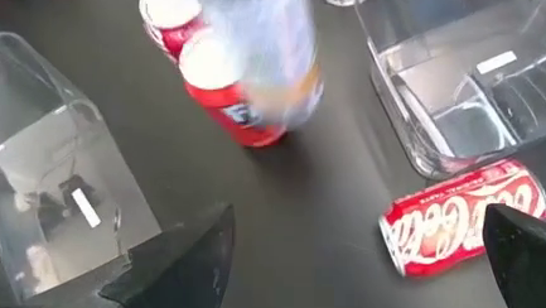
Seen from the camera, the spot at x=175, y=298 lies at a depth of 7.8 centimetres.
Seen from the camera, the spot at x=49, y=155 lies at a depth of 46.1 centimetres.
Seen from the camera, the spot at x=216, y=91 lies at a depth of 30.8 centimetres.
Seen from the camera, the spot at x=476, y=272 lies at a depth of 33.4 centimetres.
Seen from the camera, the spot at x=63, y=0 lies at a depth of 52.7 centimetres.
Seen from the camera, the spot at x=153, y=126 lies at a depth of 44.6 centimetres.
